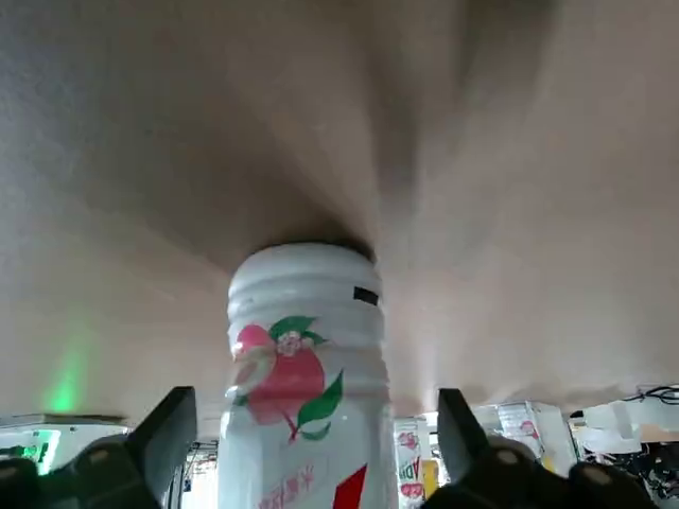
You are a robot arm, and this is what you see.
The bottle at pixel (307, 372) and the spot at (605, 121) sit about 11 cm from each other.
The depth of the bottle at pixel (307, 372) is 13 cm.
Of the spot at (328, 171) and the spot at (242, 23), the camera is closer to the spot at (242, 23).
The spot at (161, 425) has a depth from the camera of 11 cm.
